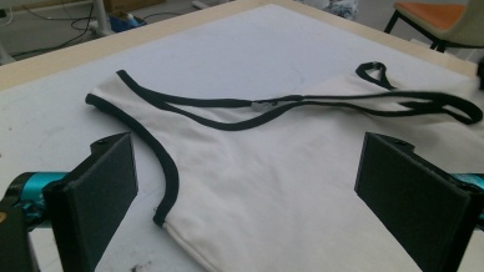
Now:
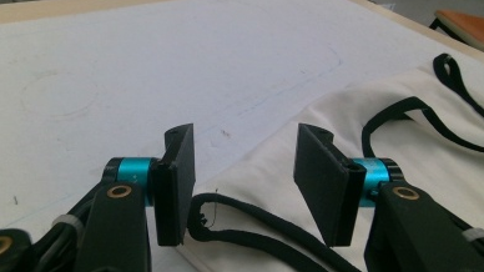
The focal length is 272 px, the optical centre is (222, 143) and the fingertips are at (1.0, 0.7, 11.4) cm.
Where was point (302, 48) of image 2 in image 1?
[269, 71]
